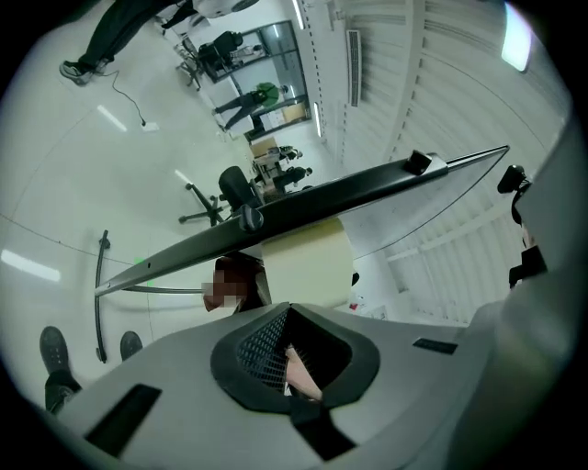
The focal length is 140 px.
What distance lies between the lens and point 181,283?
81.0 centimetres

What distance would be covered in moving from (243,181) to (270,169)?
11.409 feet

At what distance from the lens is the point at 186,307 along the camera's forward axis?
2.474ft

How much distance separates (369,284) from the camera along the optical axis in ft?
9.961

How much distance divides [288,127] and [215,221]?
4751mm

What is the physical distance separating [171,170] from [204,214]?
536mm

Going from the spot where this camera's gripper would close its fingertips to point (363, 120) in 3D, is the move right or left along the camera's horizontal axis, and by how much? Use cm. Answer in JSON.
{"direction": "right", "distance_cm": 148.9}

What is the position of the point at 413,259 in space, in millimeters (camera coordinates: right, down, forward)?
(2534, 577, 2295)

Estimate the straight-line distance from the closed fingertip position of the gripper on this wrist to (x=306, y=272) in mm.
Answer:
49

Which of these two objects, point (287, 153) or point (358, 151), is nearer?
point (358, 151)

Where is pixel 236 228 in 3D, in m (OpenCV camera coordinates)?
(-0.061, -0.004, 0.151)

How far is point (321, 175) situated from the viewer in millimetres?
4273

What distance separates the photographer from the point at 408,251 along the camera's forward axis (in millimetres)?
2255

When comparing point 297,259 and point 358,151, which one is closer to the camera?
point 297,259

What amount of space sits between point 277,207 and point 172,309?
1.039 meters

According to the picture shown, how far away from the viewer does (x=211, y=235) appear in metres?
0.155

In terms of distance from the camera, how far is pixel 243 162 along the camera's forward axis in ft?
10.547

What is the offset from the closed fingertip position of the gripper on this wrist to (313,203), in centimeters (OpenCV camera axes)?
(1.5, -8.2, 3.0)

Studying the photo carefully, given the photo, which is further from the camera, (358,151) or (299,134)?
(299,134)

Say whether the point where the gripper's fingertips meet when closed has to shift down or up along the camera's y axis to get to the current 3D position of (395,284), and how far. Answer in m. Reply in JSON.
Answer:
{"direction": "down", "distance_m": 1.263}

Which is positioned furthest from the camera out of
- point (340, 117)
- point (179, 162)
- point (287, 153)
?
point (287, 153)

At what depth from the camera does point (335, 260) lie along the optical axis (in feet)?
0.516

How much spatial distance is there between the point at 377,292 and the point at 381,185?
12.344 feet

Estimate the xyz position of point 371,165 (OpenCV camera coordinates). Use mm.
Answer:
(1837, -1503, 2742)

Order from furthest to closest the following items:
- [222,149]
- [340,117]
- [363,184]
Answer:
[340,117]
[222,149]
[363,184]

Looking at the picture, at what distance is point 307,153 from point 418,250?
445.8 cm

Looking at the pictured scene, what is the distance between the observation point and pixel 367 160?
109.91 inches
